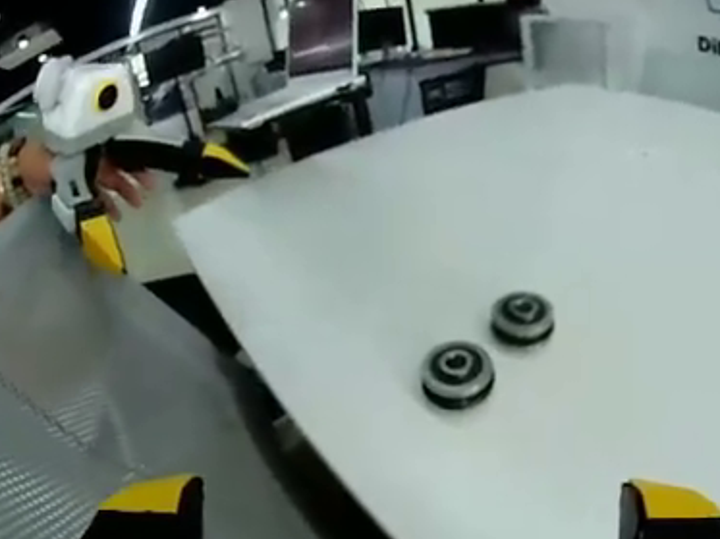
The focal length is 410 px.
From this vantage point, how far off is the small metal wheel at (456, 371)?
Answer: Somewhere near 0.229m.
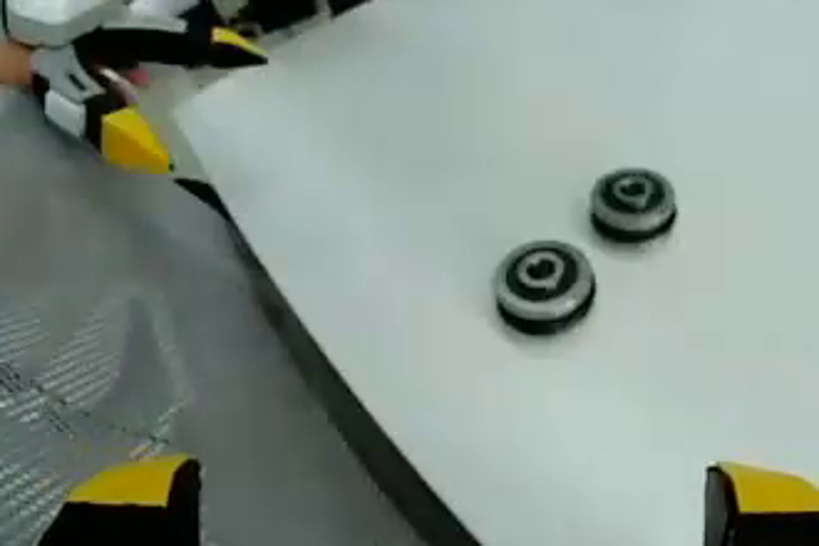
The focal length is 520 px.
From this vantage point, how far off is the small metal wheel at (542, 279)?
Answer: Somewhere near 0.219m.
